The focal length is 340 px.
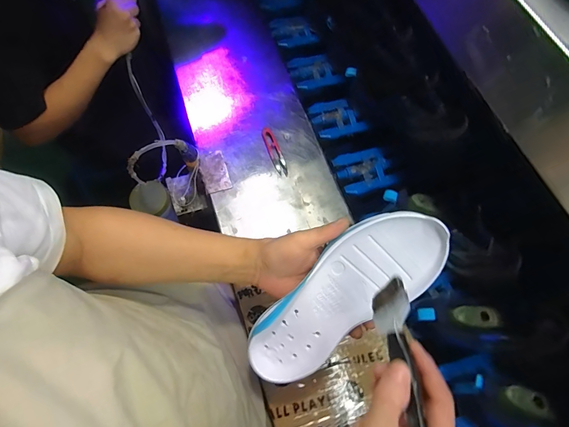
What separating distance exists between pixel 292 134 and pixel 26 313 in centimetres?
55.0

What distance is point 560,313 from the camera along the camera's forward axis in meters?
0.573

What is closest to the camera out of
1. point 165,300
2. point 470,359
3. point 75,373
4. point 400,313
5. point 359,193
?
point 75,373

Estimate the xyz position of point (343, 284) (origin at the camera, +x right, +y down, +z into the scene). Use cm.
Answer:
(6.7, 8.2, 39.9)

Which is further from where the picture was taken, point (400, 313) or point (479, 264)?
point (479, 264)

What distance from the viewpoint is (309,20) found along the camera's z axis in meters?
0.852

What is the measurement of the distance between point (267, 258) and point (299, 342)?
11.1cm

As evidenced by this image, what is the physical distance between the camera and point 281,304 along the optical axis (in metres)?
0.389

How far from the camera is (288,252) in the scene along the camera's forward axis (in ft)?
1.268

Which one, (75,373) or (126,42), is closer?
(75,373)

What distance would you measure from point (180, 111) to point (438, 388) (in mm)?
697

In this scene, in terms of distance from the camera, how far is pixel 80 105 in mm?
618

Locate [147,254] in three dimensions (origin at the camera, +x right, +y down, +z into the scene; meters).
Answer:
(-0.164, 0.048, 0.388)

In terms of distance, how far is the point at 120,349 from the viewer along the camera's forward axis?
247 millimetres

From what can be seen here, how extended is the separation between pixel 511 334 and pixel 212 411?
436 mm

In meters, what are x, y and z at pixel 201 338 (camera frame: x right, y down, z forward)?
(-0.103, 0.153, 0.406)

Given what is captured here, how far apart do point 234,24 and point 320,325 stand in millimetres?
705

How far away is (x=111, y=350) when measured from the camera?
23.9 centimetres

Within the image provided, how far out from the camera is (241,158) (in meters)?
0.641

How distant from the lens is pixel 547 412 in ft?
1.513

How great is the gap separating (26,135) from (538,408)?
91.4cm

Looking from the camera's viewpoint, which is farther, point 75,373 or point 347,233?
point 347,233

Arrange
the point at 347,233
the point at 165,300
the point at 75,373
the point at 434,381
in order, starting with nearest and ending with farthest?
the point at 75,373 < the point at 434,381 < the point at 347,233 < the point at 165,300
